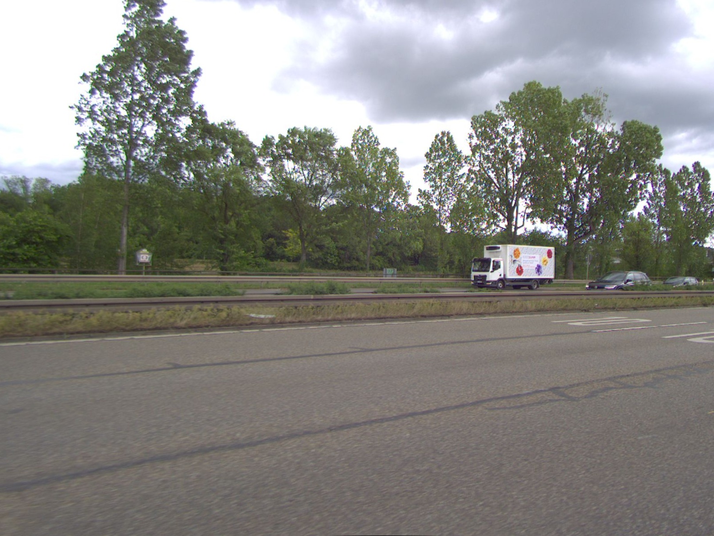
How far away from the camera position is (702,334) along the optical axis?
32.0ft

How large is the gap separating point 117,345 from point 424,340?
5.48 meters

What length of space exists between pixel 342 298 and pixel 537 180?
139ft

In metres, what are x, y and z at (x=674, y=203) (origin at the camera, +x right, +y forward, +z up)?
(51.05, 67.28, 10.07)

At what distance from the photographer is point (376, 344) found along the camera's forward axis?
8.05 m

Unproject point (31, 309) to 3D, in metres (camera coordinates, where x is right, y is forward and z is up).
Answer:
(-6.40, 9.13, -0.79)

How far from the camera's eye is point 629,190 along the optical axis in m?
51.3

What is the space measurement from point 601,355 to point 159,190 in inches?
1144

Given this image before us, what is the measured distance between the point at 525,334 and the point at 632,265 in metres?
69.9

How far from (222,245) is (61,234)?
1031 centimetres

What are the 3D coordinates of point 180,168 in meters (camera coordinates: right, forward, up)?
(-14.00, 36.33, 7.64)

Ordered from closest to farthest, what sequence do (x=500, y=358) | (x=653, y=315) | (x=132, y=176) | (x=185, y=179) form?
(x=500, y=358) < (x=653, y=315) < (x=132, y=176) < (x=185, y=179)

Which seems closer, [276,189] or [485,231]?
[276,189]

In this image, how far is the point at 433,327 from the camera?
1037 centimetres

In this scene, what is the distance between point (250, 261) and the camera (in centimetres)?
3528

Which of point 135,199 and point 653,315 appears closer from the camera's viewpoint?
point 653,315

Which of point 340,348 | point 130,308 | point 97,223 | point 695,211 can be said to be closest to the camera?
point 340,348

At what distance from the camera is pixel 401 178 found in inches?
1592

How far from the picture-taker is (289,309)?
1174 centimetres

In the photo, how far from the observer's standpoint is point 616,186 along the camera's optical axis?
1947 inches

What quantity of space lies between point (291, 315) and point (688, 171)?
83.7 meters

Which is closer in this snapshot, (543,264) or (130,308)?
(130,308)

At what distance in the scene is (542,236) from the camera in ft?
178
